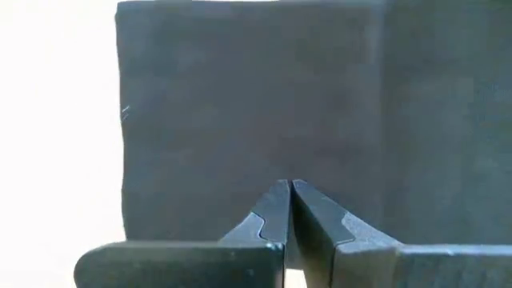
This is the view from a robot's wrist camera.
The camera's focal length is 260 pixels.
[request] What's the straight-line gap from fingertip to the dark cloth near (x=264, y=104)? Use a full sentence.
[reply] The separation between the fingertips and the dark cloth near (x=264, y=104) measures 37 millimeters.
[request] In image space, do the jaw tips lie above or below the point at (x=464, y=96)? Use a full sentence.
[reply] The jaw tips appear below the point at (x=464, y=96) in the photo.
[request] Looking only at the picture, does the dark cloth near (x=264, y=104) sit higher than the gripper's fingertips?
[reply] Yes.
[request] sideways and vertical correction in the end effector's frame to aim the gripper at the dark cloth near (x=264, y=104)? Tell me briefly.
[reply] Shift 8 millimeters left and 35 millimeters up.
